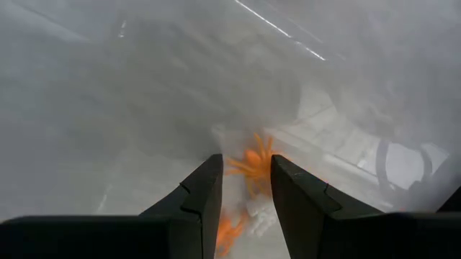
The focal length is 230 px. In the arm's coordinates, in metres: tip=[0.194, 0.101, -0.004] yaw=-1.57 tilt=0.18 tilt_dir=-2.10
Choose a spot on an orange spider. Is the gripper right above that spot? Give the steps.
Orange spider: at (253, 167)
Going straight down, the gripper lands at: (251, 166)
Gap right in the picture: about 0.001 m
Gap up in the picture: about -0.001 m
Picture right, in the arm's axes = (cos(yaw), sin(yaw)) = (cos(-1.57), sin(-1.57)) = (0.001, -1.000)
Picture up, in the arm's axes = (-sin(yaw), cos(yaw)) = (1.000, 0.001)
Move = gap right * picture right + gap up * picture up = 0.001 * (0.001, -1.000) + (-0.001) * (1.000, 0.001) = (-0.001, -0.001) m
Target = tip + move = (0.194, 0.101) + (-0.001, -0.001) = (0.193, 0.100) m
Length of the move = sqrt((-0.001)^2 + (-0.001)^2) = 0.001 m
Lined up (within 0.02 m)? 0.001 < 0.02, so yes
